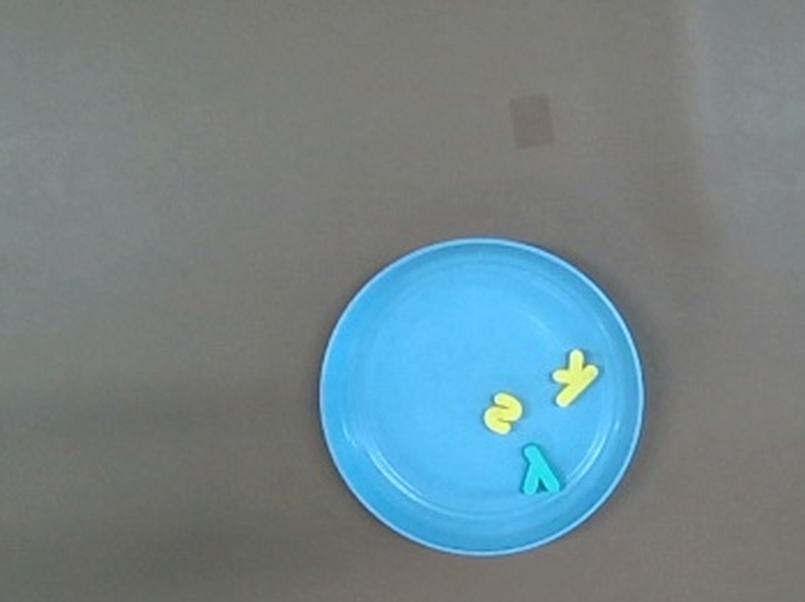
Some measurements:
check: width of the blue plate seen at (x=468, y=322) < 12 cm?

No.

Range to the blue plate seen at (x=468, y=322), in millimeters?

The camera is 559 mm from the blue plate seen at (x=468, y=322).

